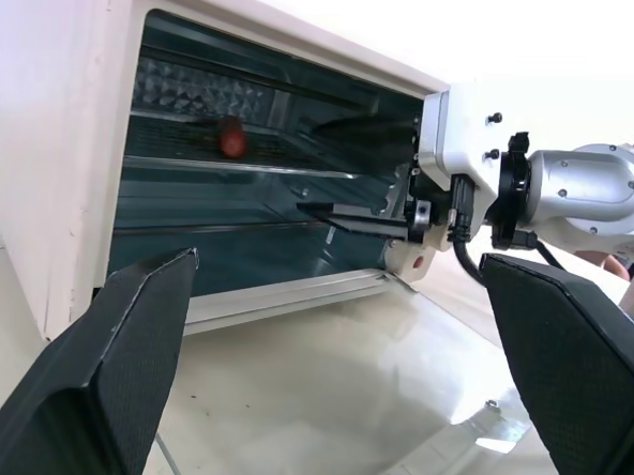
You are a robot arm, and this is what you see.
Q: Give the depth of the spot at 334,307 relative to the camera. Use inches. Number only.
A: 13.8
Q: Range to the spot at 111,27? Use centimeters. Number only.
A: 14.2
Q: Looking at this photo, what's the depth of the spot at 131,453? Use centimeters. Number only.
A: 6.6
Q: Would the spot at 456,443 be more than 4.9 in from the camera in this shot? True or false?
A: true
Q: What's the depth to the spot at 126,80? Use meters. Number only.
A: 0.156
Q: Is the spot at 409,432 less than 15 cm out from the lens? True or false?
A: false
